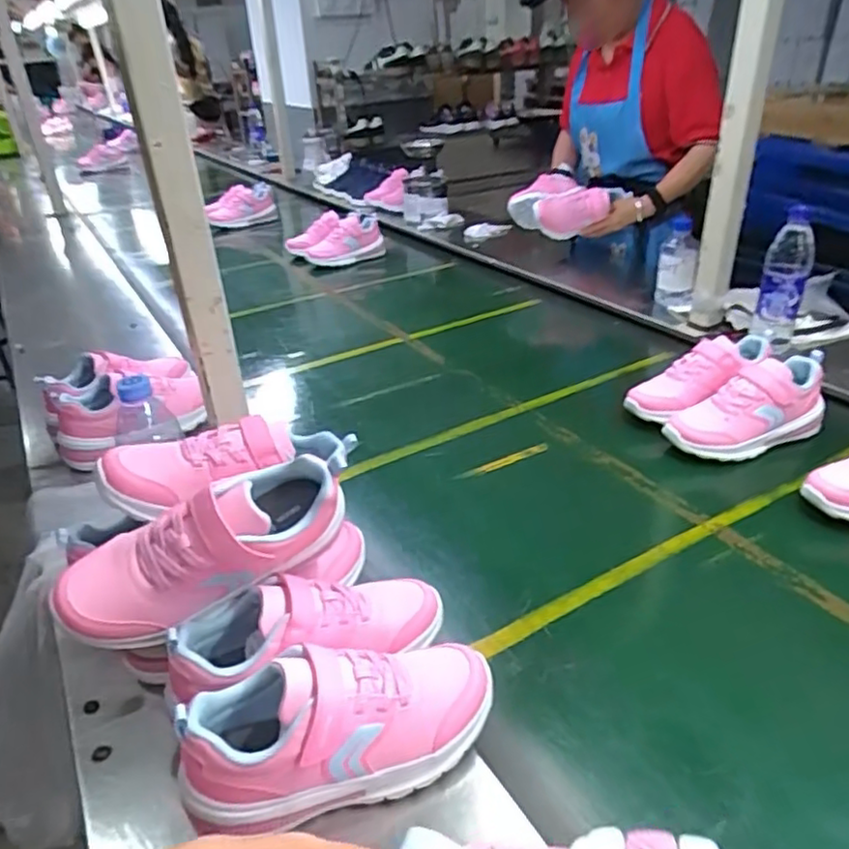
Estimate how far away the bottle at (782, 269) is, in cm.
105.3
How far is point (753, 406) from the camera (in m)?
0.84
